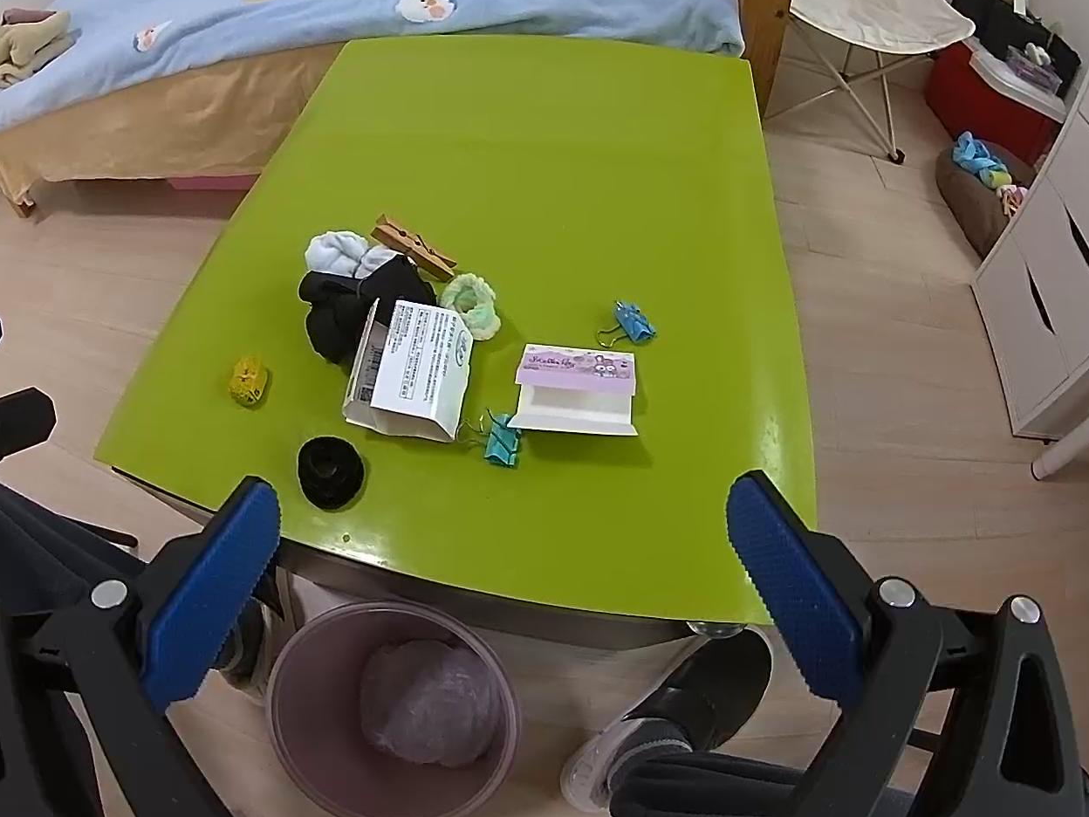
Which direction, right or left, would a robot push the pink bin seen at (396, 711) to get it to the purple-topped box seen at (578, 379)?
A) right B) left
A
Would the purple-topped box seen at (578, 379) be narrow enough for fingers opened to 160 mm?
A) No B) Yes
B
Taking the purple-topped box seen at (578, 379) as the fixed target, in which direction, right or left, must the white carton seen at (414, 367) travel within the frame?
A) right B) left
A
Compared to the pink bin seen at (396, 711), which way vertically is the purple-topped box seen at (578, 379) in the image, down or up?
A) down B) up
B
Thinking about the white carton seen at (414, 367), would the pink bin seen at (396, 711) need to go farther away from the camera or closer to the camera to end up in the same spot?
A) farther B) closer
B
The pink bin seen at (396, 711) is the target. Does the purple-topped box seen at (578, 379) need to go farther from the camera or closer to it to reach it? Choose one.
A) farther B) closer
A
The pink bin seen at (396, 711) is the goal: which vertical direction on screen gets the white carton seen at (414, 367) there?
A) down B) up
A
